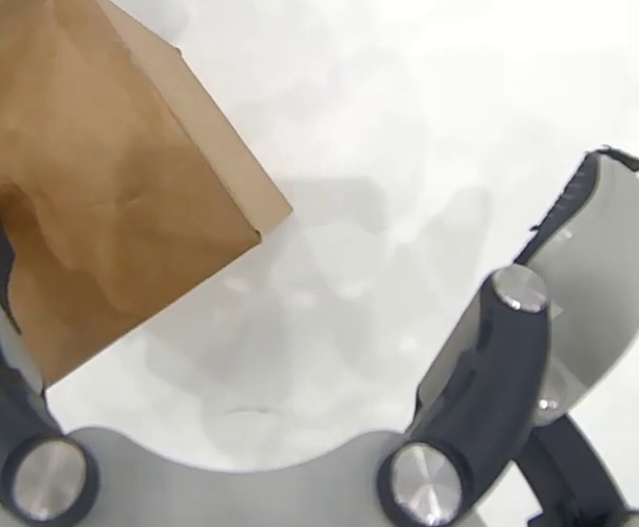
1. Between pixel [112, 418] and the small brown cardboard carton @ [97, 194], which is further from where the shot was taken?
Pixel [112, 418]
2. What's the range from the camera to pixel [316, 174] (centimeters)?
19.6 centimeters
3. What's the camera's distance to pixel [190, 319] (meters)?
0.209 meters
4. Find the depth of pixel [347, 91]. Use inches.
7.5 inches
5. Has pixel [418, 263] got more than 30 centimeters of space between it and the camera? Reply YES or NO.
NO
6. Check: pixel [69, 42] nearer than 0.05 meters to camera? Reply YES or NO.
NO
